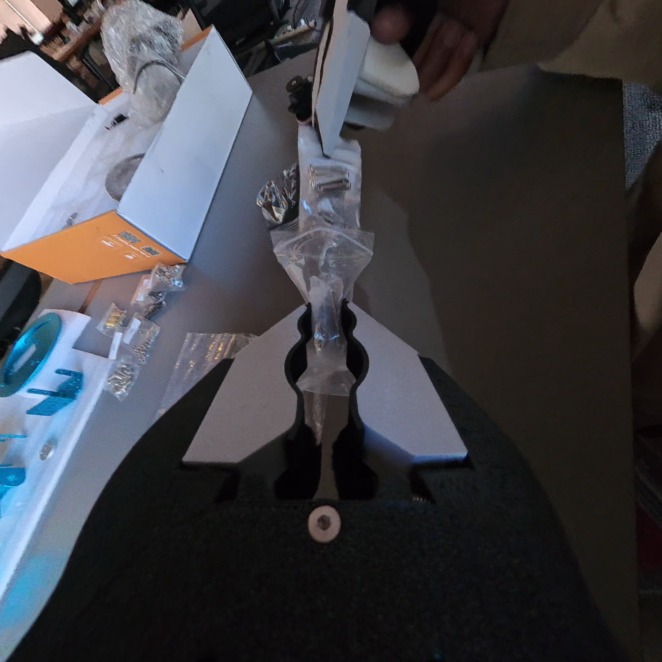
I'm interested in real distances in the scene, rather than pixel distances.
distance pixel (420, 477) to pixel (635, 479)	14 cm
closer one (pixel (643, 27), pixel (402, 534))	pixel (402, 534)
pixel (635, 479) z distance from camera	13 cm
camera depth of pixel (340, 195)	17 cm
